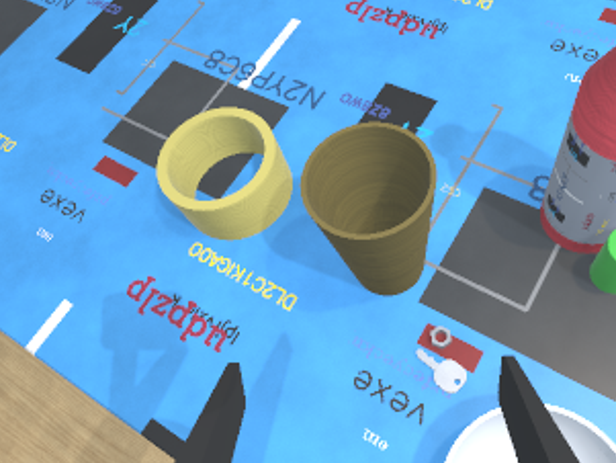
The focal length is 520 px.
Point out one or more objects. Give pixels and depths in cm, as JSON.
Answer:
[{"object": "key", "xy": [445, 371], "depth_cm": 33.1}, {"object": "nut", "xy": [443, 330], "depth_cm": 34.1}, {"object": "cup", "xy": [373, 199], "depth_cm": 35.4}]

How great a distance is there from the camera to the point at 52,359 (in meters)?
0.412

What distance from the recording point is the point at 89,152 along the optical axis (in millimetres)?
503

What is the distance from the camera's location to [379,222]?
37.7cm

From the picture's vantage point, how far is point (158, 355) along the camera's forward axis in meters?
0.392

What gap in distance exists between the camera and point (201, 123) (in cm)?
42.4

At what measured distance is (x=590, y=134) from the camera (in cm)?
25.7

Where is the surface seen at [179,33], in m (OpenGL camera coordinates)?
(-0.125, 0.195, -0.550)

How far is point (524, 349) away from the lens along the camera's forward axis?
1.074 feet

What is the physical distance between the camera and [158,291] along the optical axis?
0.417 metres
